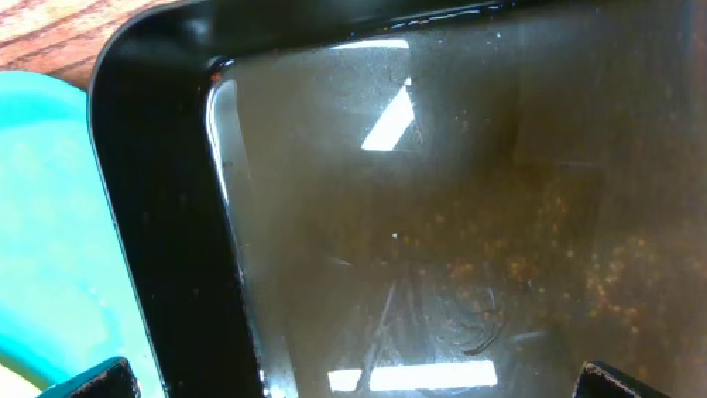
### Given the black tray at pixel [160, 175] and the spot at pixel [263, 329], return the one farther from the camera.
the spot at pixel [263, 329]

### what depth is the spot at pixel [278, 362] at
~16.0 centimeters

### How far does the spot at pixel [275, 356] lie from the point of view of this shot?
~16.0 centimeters

